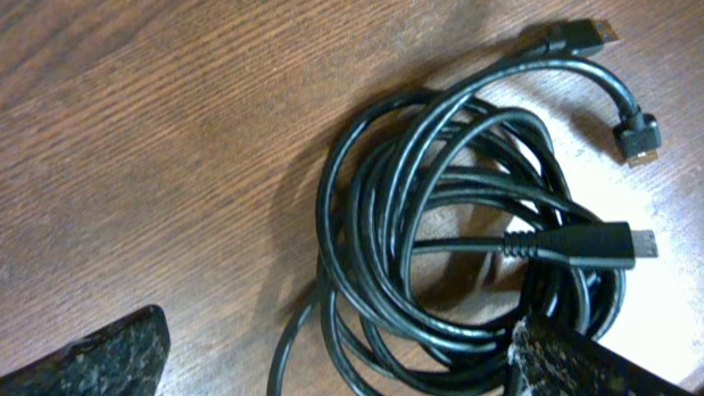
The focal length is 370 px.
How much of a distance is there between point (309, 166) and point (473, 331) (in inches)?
3.60

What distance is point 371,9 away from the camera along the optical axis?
141 millimetres

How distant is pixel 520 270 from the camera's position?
0.179 m

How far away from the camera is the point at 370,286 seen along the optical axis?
0.132 metres

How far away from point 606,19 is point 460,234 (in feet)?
0.382

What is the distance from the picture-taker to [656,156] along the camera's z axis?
0.171 meters

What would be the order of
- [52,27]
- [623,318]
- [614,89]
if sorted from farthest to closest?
1. [623,318]
2. [614,89]
3. [52,27]

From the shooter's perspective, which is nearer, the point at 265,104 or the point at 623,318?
the point at 265,104

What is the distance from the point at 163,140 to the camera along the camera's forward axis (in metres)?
0.134

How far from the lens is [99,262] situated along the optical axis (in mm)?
137

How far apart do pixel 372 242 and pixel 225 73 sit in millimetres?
81

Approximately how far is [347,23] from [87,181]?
11.1 centimetres

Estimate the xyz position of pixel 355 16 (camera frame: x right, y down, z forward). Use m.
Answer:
(0.001, -0.069, 0.140)

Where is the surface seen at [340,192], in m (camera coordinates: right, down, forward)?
(-0.005, -0.002, 0.151)

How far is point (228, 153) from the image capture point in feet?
0.458

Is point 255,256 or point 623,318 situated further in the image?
point 623,318

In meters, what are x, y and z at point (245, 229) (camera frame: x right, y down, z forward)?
(-0.042, 0.012, 0.147)

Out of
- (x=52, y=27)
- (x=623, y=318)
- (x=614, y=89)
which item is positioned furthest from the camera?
(x=623, y=318)

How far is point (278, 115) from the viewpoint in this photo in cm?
14.1

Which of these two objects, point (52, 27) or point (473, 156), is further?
point (473, 156)

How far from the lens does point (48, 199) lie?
12.9 centimetres

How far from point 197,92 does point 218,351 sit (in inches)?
4.12

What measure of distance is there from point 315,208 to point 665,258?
7.81 inches
